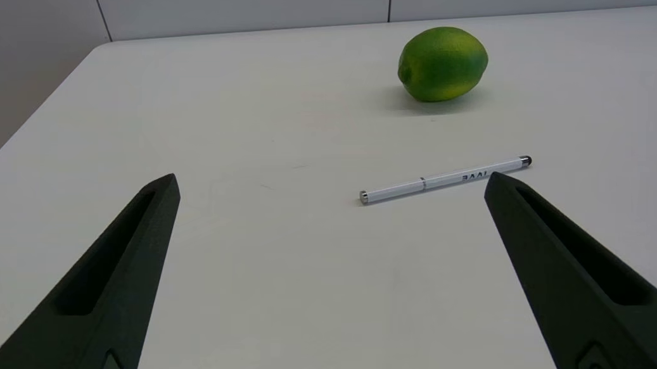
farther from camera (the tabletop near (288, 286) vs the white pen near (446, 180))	the white pen
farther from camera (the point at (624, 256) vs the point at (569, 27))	the point at (569, 27)
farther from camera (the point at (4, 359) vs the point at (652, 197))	the point at (652, 197)
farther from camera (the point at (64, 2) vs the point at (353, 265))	the point at (64, 2)
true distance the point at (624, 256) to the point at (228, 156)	28.9 cm
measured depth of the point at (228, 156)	34.7 cm
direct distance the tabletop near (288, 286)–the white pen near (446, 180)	14.6 cm
